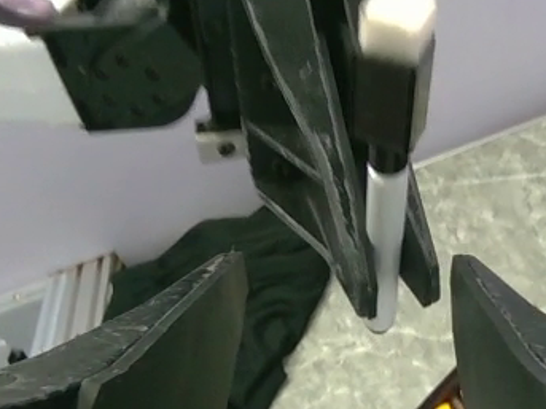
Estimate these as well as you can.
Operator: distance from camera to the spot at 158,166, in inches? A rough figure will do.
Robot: Maybe 33 in.
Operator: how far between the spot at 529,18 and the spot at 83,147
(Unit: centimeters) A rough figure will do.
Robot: Somewhere around 58 cm.
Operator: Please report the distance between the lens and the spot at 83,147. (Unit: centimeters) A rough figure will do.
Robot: Estimated at 80 cm.
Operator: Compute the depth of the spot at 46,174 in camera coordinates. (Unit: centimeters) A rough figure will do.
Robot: It's about 82 cm away.
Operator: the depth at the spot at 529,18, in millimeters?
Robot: That's 754 mm.
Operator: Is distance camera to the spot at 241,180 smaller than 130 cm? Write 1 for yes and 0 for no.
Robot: 1
